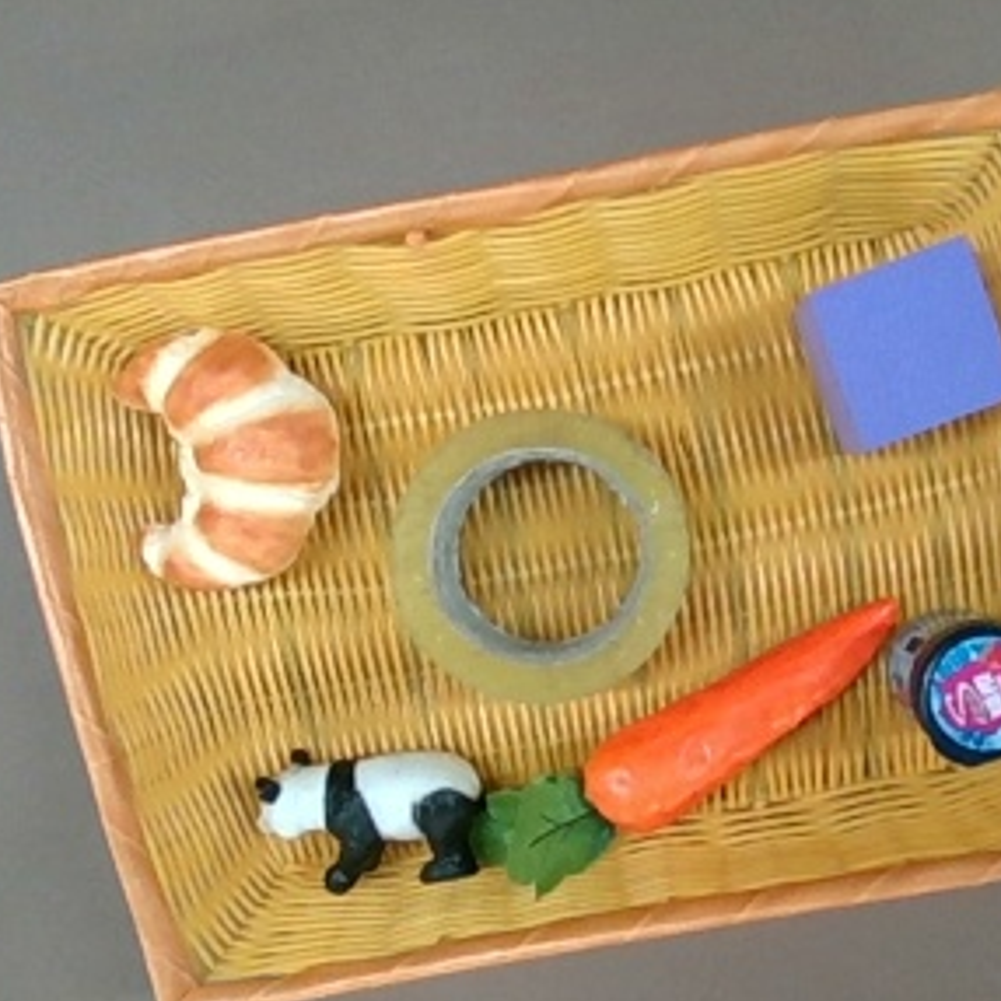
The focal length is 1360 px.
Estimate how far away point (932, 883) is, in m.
0.50
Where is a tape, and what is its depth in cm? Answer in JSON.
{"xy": [530, 670], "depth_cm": 51.4}
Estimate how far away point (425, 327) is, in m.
0.54
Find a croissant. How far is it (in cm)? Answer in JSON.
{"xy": [250, 425], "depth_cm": 50.1}
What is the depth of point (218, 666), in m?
0.55
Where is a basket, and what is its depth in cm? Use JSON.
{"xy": [624, 292], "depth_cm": 54.4}
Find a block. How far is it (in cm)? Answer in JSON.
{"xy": [904, 344], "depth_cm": 48.4}
